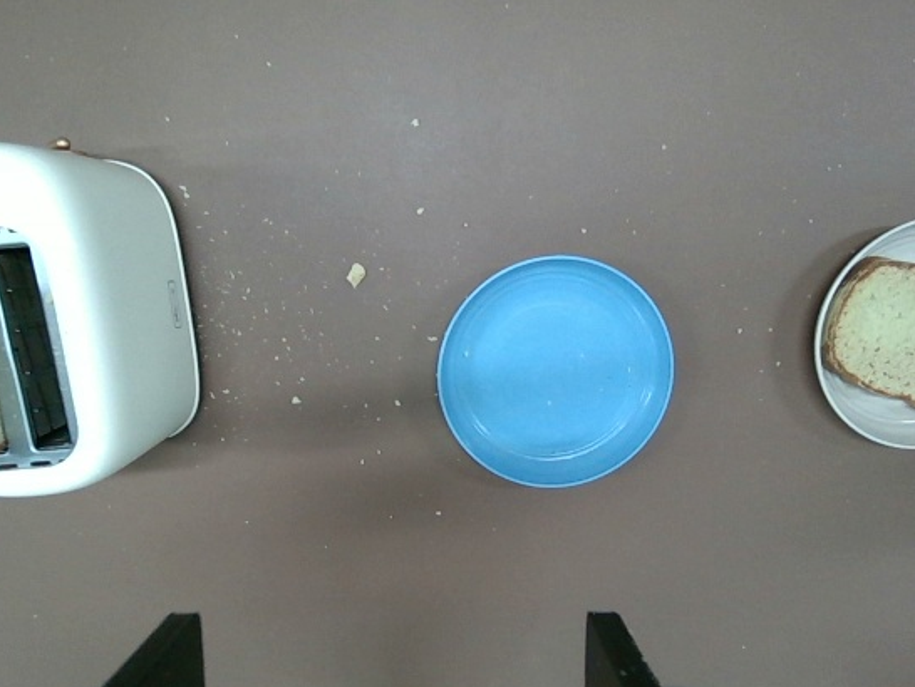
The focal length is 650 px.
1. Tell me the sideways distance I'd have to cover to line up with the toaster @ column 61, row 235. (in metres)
Left by 0.216 m
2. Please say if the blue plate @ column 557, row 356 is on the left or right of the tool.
Right
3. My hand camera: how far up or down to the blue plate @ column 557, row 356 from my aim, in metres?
Up by 0.049 m
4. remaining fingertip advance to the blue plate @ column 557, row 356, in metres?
0.402 m
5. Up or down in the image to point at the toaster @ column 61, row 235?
Up
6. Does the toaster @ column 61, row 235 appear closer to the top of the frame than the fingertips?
Yes
